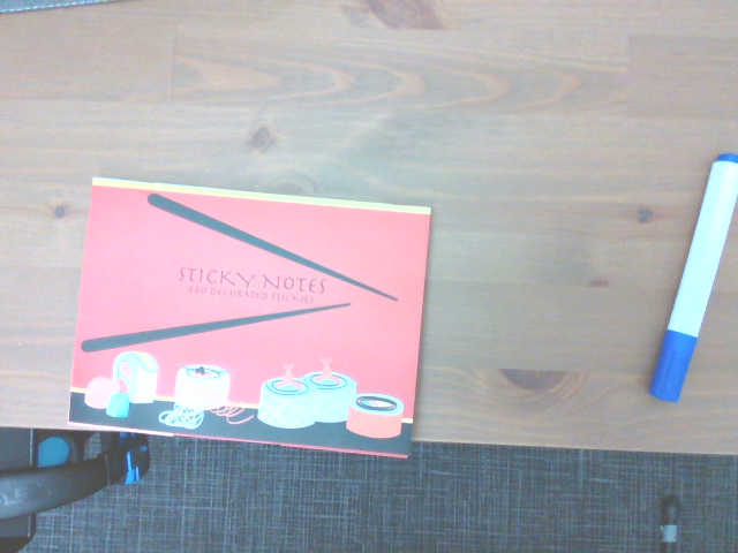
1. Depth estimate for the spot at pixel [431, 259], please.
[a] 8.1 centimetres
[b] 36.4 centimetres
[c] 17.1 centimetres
[b]
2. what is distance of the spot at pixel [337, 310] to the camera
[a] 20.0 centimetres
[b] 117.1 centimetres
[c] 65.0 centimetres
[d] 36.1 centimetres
[d]
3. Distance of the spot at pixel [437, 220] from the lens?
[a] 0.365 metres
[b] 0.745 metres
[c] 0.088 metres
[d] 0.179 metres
[a]
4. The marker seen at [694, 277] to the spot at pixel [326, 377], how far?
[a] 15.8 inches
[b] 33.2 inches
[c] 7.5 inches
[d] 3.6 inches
[c]
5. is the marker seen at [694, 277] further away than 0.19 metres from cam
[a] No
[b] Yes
[b]
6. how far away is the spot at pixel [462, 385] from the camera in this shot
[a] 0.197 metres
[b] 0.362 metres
[b]
